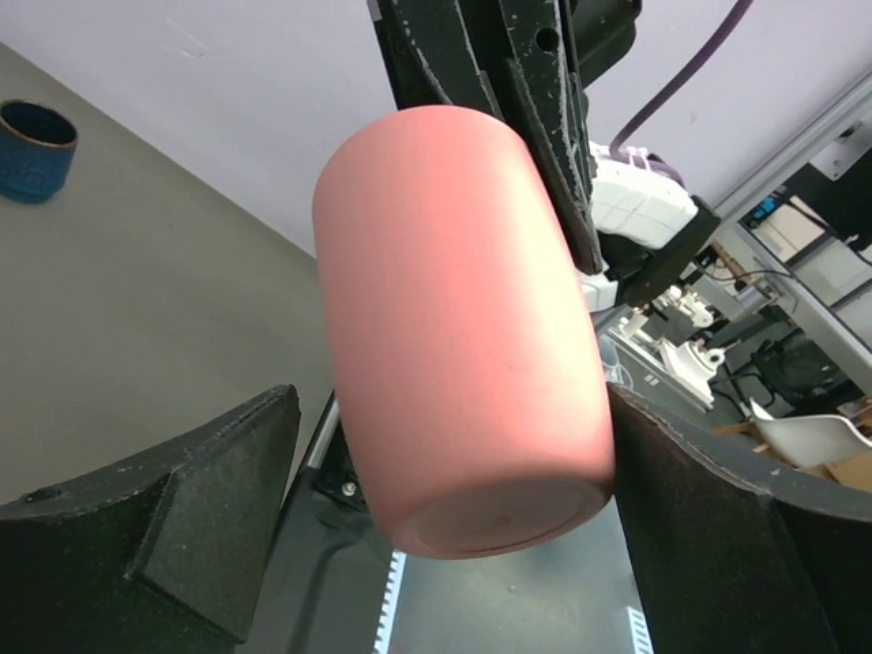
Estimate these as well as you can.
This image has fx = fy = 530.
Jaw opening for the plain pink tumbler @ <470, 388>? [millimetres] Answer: about 60 millimetres
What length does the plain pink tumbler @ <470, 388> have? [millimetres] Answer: about 113 millimetres
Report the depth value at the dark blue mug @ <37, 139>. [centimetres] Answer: about 52.0 centimetres
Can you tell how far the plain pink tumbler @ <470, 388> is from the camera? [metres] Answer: about 0.104 metres
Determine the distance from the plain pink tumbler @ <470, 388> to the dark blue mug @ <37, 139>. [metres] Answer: about 0.614 metres
